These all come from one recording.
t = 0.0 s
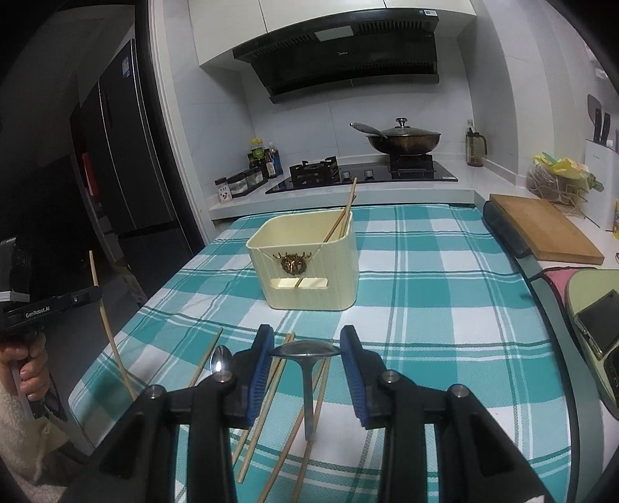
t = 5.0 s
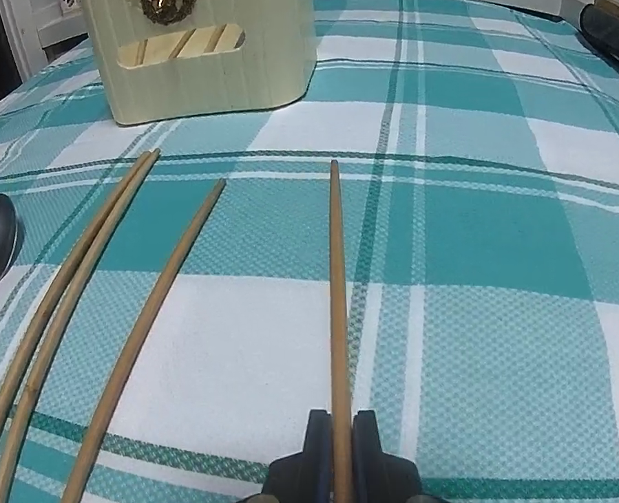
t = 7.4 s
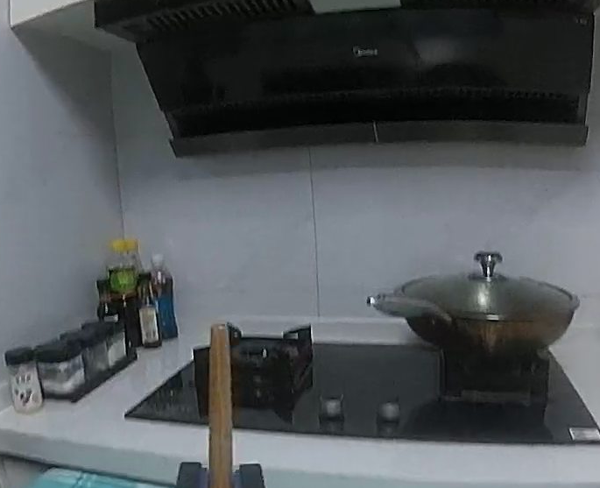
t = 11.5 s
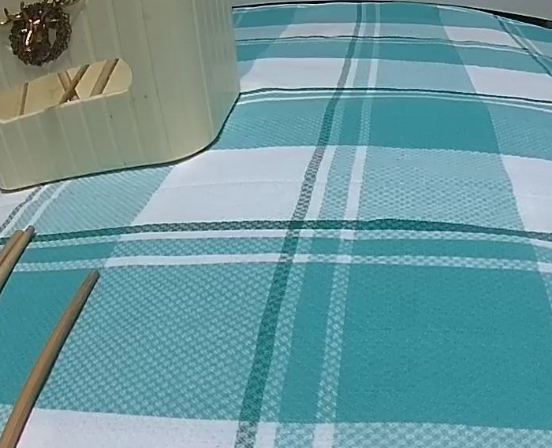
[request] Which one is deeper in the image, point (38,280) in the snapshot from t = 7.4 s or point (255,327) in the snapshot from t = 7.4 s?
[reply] point (255,327) in the snapshot from t = 7.4 s
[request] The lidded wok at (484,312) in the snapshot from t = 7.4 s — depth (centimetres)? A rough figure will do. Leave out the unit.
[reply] 76
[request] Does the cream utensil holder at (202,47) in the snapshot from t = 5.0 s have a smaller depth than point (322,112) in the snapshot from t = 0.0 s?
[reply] Yes
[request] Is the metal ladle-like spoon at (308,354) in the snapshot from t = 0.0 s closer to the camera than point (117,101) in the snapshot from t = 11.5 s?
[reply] Yes
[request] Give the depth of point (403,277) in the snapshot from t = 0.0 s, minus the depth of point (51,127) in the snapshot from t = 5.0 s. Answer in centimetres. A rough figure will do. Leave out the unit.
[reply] 6
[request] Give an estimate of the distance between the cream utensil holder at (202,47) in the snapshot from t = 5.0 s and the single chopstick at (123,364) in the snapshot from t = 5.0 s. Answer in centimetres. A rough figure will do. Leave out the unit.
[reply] 22
